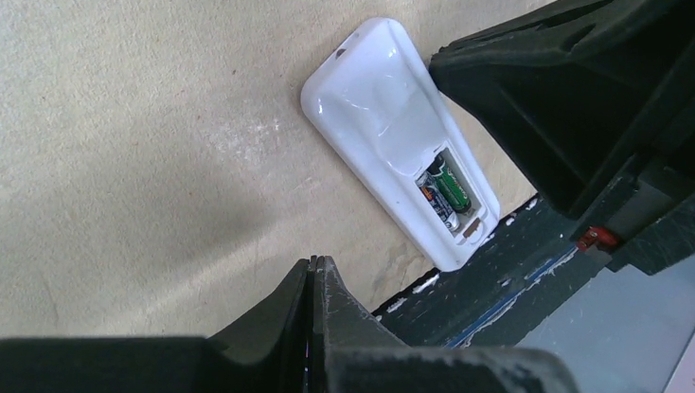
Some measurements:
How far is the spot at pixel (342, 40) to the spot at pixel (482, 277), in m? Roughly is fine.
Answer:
0.18 metres
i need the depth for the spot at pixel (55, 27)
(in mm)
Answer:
109 millimetres
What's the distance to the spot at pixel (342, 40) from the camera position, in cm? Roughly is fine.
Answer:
16 centimetres
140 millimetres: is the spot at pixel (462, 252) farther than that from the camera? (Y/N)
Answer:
Y
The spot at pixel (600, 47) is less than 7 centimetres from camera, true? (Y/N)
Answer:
N
